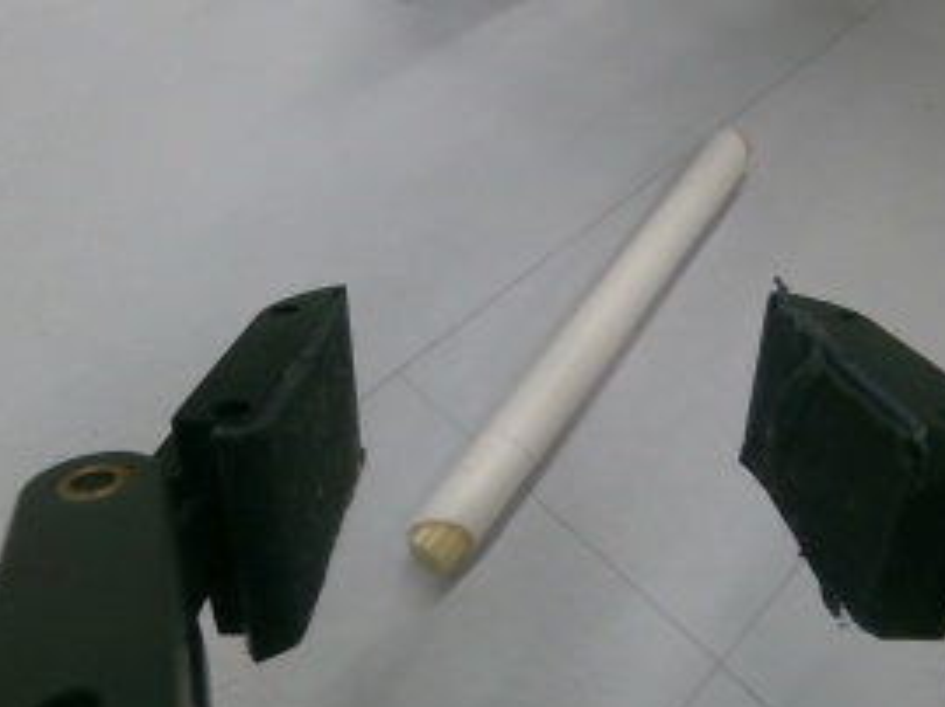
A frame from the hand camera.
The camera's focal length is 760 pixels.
To grasp the white paper tube, what opening width is needed in m?
0.015
Quick one: depth of the white paper tube in m?
0.170
